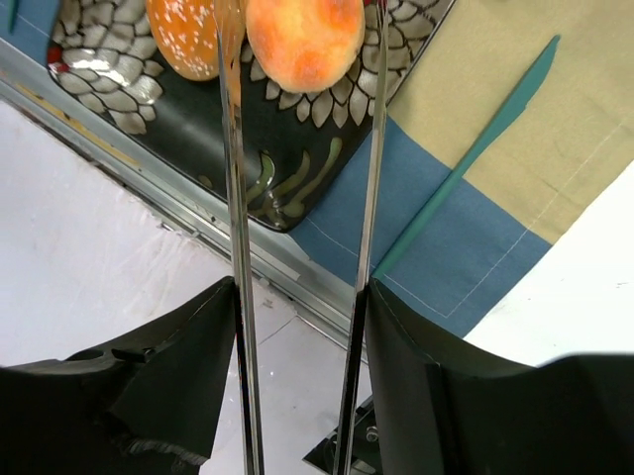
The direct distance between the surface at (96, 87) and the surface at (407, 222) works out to 8.7 in.
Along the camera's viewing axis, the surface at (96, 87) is 9.8 in out.
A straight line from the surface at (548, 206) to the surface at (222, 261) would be 9.1 in long.
